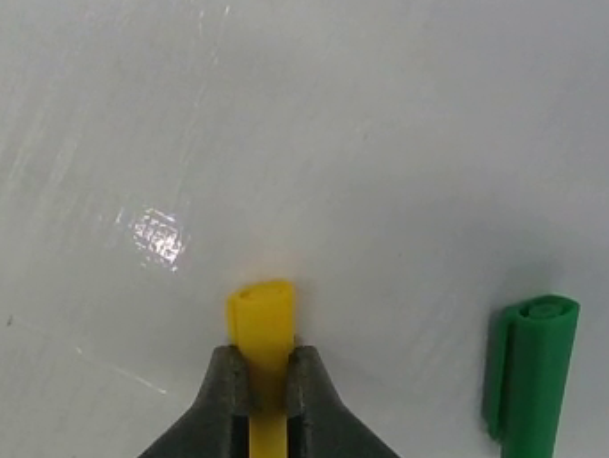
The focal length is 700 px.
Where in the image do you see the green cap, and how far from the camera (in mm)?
(531,382), 143 mm

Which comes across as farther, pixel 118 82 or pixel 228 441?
pixel 118 82

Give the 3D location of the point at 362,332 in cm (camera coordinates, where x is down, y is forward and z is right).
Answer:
(2.2, 14.8, 1.2)

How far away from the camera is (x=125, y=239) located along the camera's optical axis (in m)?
0.139

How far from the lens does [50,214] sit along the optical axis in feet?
0.449

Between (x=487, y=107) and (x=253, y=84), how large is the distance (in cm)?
4.3

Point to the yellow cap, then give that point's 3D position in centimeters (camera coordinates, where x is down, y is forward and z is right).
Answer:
[264, 318], at (1.8, 13.7, -0.8)

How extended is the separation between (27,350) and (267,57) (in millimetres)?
80

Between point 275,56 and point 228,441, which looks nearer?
point 228,441

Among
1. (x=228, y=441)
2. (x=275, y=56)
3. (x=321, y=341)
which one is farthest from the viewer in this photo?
(x=321, y=341)

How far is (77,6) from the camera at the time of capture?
12.4cm

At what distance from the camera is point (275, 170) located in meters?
0.135

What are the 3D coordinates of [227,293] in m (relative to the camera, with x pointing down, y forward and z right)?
(0.013, 0.144, -0.016)

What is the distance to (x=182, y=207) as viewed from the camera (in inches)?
5.40

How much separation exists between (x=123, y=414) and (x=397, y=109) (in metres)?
0.089

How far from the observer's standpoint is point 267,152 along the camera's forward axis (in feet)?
0.438

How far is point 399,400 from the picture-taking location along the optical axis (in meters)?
0.154

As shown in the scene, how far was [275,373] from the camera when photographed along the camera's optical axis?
0.124 metres

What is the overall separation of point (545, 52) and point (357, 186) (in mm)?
41
